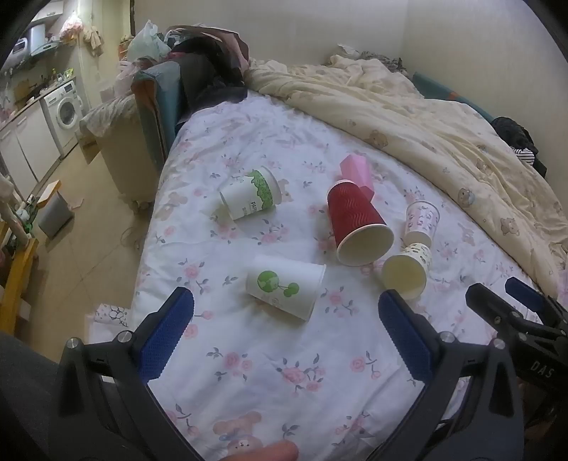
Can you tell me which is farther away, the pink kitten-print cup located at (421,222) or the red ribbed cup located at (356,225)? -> pink kitten-print cup
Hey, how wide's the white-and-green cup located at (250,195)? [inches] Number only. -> 2.4
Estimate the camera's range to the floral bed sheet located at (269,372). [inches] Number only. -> 8.0
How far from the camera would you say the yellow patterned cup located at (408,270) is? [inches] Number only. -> 10.2
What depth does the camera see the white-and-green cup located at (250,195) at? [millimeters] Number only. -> 323
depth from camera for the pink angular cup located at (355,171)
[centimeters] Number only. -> 40.6
